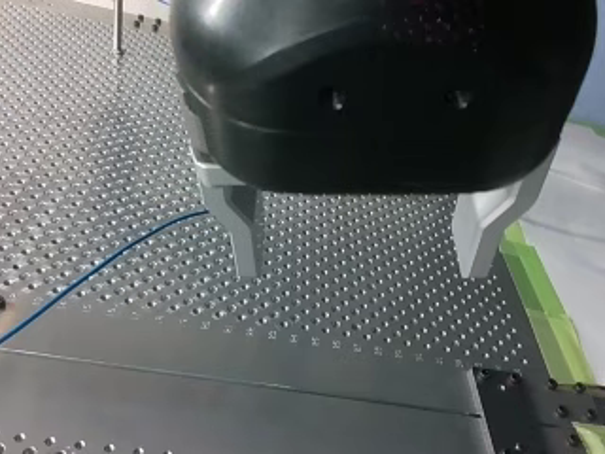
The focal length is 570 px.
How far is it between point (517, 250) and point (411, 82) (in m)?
0.675

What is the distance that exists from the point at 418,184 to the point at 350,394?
41.4 centimetres

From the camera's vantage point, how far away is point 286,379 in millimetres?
483

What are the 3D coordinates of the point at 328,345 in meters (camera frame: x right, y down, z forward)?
(0.023, 0.108, 0.521)

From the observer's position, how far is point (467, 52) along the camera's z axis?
80 millimetres

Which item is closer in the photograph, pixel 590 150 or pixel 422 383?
pixel 422 383

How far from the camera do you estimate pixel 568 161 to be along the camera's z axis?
0.966m

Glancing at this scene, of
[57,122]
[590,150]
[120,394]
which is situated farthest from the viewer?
[590,150]

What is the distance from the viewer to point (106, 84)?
80.3 centimetres

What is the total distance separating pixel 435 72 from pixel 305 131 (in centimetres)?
2.1

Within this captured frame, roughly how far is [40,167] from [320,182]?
0.608 m

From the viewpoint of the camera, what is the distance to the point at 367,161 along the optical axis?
9.5 cm

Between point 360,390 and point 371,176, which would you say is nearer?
point 371,176

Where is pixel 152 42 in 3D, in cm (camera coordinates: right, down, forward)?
(-23.9, -29.4, 93.5)

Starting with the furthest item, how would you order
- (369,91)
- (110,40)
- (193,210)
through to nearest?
(110,40) > (193,210) > (369,91)

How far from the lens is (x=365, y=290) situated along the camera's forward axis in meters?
0.590

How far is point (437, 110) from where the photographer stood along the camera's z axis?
87 millimetres

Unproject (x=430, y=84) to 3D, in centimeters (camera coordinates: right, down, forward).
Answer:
(1.8, -2.1, 8.3)

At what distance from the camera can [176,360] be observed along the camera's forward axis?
0.474 metres

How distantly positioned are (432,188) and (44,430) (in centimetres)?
39.6

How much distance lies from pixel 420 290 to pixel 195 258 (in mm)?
238

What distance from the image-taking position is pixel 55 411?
16.43 inches

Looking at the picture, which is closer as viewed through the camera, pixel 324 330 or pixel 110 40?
pixel 324 330
